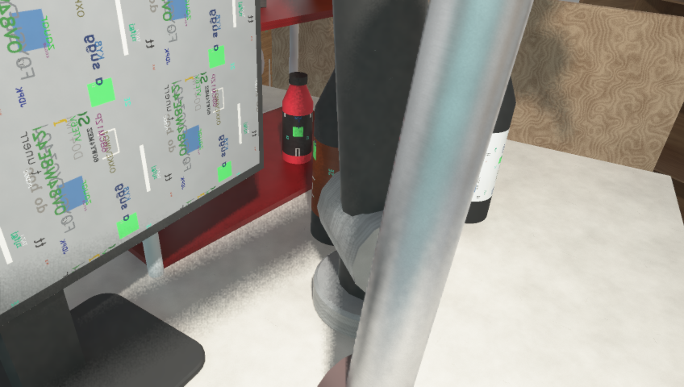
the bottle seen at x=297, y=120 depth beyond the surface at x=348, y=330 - 0.28m.
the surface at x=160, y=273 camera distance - 0.61m.
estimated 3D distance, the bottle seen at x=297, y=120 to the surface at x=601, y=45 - 0.68m.
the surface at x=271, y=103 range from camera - 1.12m.
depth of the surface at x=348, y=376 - 0.35m.
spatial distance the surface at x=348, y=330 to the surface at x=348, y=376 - 0.20m.
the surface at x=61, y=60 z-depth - 0.36m.
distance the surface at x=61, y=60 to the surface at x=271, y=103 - 0.76m.
